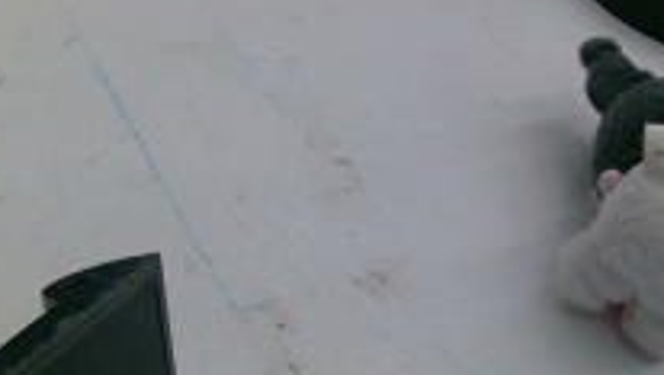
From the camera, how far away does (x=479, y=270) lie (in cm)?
22.0

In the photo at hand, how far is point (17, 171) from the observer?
22.8cm

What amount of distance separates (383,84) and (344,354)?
0.449 ft

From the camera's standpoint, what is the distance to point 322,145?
257 millimetres

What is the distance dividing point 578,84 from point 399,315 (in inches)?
6.80

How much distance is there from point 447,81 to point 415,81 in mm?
15

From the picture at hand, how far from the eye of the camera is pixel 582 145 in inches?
11.06

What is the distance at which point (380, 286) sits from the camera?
210 mm

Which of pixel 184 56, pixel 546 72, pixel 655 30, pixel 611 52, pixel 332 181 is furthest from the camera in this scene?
pixel 655 30

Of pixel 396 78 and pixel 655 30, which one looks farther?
pixel 655 30

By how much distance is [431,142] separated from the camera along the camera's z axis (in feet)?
0.878

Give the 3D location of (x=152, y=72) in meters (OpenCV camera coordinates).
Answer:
(-0.066, -0.043, 0.278)

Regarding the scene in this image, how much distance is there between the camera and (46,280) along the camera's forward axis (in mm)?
198

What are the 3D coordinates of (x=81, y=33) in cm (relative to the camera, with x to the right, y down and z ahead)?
(-9.5, -5.9, 29.0)

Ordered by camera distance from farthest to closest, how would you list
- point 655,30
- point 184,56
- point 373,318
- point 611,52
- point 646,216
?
point 655,30, point 184,56, point 611,52, point 373,318, point 646,216

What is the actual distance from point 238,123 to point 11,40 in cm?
9.2

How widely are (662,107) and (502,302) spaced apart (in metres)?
0.082

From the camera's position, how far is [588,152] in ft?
0.910

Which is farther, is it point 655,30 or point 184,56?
point 655,30

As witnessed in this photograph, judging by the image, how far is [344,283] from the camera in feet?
0.688

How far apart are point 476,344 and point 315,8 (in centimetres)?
19.4

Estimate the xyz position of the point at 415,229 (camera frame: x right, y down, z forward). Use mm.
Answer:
(28, 14, 231)
